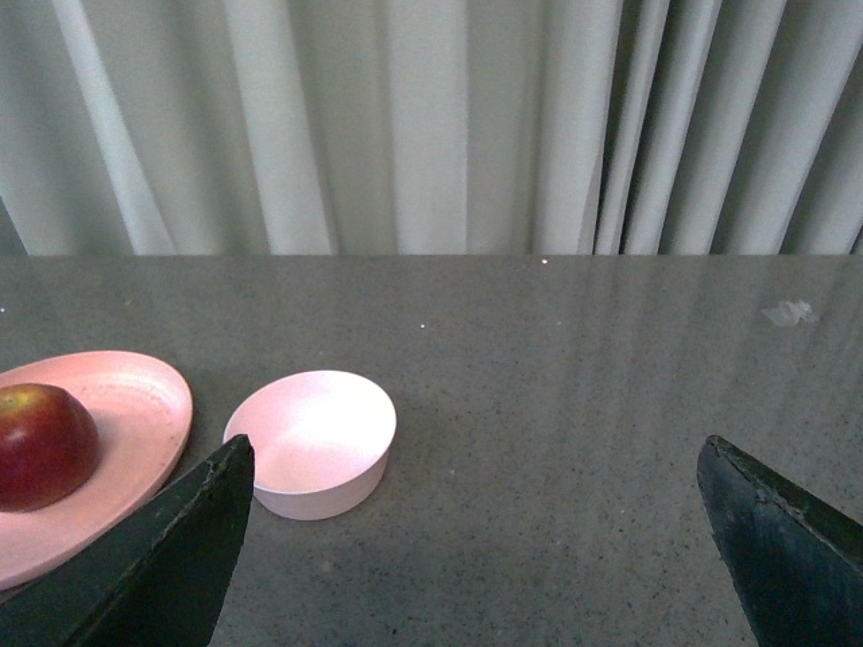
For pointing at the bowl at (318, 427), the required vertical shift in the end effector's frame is down.
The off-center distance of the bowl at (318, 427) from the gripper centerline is 10.0 cm to the left.
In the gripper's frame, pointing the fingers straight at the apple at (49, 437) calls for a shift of 26.5 cm to the left and 17.1 cm down.
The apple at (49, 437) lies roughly 37.1 cm from the fingertips.
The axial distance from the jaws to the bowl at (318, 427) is 25.9 cm.
